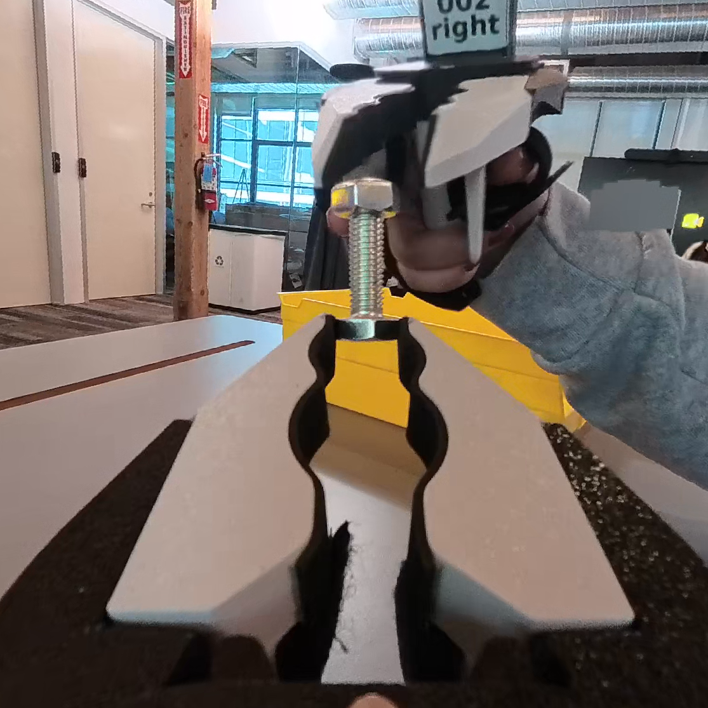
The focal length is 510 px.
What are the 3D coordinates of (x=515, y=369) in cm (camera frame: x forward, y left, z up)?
(38.9, -12.6, -1.3)

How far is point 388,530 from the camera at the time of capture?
0.30 m

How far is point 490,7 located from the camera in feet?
0.77

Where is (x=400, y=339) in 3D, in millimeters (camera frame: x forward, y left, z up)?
(125, -12, 3)

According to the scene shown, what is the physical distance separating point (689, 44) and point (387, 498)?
19.312ft

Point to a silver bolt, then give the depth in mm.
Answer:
[365,258], 138 mm

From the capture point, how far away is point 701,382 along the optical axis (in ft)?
0.88

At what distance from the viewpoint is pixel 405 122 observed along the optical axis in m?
0.20

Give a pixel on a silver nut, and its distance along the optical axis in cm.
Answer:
(368, 329), 13.7 cm

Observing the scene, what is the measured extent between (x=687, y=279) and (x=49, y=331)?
381.2 cm

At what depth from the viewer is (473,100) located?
0.17 metres

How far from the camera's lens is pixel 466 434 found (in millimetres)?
91

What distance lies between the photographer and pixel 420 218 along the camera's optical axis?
0.23 meters

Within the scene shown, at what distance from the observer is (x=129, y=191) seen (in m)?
4.85
